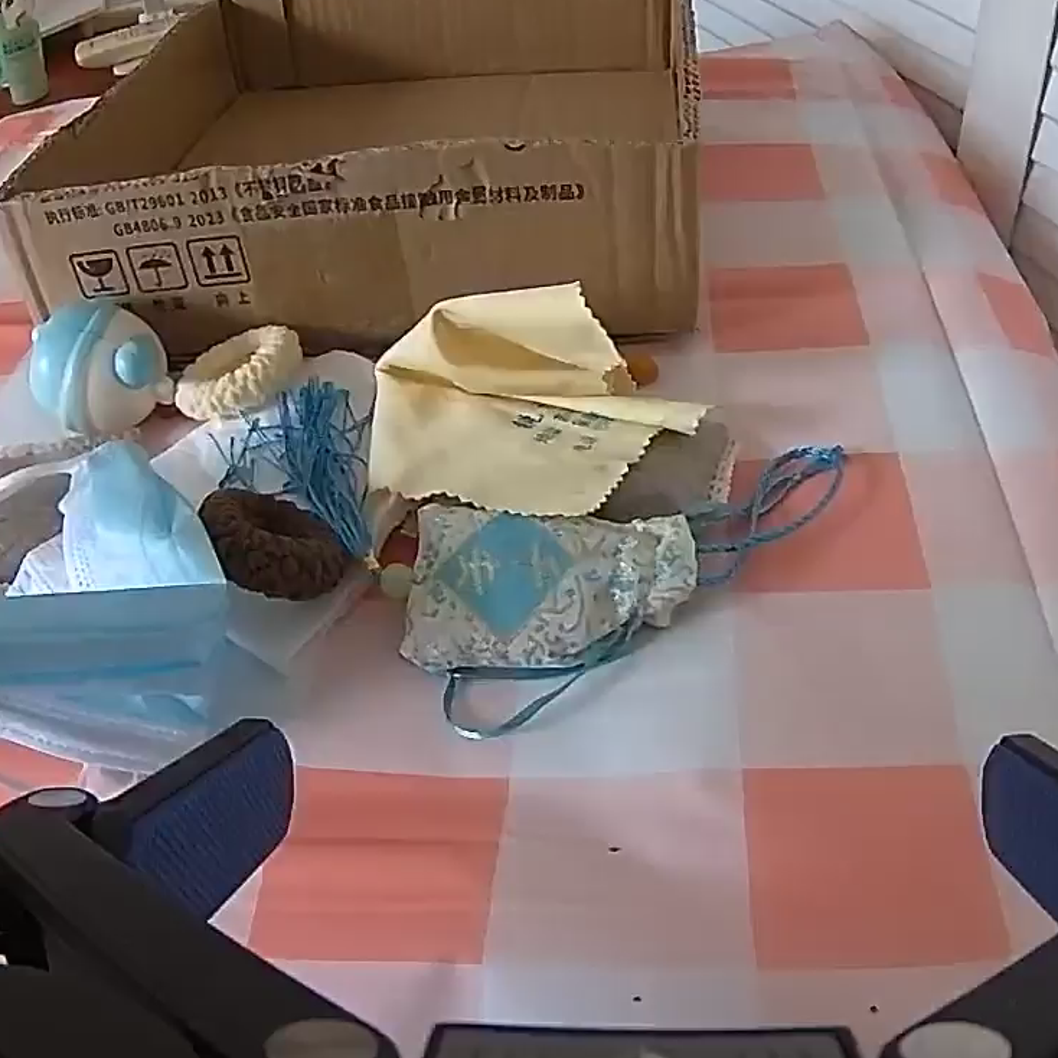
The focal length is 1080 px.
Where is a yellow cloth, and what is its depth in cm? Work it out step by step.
Location: (505, 401)
Edges: (531, 513), (550, 286)
Span in pixels = √((550 - 531)² + (513 - 286)²) = 228 px
True span ≈ 6.3 cm
Distance = focal length × true span / span in pixels = 1080 × 6.3 / 228 = 29.8 cm
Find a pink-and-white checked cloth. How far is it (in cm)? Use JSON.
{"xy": [737, 830], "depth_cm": 23.2}
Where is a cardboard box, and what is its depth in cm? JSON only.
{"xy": [248, 173], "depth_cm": 31.6}
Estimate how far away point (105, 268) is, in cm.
33.6
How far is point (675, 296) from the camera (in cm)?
35.2
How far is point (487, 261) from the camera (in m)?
0.341
